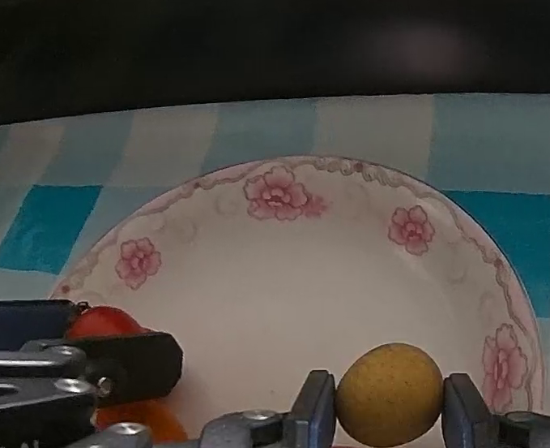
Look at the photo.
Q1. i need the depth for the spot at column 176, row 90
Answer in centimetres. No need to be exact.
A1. 32 centimetres from the camera.

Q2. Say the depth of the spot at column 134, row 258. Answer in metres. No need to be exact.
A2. The depth is 0.24 metres.

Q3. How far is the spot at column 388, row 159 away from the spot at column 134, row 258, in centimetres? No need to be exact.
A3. The distance is about 12 centimetres.

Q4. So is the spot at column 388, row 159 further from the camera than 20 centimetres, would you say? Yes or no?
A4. Yes

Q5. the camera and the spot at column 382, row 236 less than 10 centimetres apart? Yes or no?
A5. No

